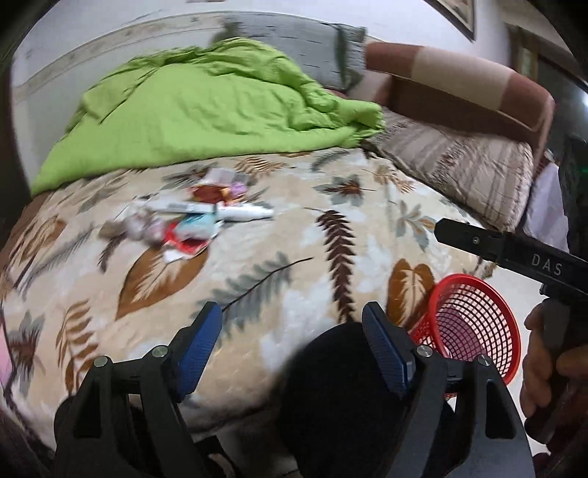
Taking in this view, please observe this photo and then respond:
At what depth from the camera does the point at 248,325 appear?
0.238 metres

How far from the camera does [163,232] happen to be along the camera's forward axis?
0.963 ft

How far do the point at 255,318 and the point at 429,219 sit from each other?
417 millimetres

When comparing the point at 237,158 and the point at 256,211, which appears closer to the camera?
the point at 256,211

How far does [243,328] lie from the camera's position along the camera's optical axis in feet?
0.768

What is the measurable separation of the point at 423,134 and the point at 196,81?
82.7cm

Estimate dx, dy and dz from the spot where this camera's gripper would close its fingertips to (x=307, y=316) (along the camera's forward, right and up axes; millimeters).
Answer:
(125, 17, -49)

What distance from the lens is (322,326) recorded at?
0.251 metres

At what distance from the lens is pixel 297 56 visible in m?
0.714

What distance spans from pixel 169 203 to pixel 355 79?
1031 mm

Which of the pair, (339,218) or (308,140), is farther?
(308,140)

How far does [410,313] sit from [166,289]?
0.336m

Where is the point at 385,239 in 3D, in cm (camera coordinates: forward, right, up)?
(36.4, 15.8, 1.0)

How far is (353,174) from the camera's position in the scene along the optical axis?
0.568 m

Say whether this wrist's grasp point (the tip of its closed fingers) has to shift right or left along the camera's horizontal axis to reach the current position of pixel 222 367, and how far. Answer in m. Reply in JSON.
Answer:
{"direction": "left", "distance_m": 0.074}

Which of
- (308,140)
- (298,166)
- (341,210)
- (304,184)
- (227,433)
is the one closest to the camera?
(227,433)

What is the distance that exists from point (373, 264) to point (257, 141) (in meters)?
0.496

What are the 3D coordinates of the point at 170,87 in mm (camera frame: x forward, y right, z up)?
(525, -400, 516)

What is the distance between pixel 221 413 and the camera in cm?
18.7

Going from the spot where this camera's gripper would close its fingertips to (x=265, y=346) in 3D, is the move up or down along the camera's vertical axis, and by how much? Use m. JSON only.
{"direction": "down", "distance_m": 0.075}

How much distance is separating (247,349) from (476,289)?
385 mm

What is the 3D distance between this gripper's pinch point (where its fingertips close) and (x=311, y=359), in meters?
0.114

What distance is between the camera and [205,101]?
0.580 m

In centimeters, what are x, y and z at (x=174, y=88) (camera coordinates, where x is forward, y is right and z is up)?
(53.2, -38.8, 51.2)

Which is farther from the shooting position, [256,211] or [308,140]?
[308,140]

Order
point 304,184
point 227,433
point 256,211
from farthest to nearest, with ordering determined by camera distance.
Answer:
point 304,184, point 256,211, point 227,433

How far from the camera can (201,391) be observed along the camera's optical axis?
0.185m
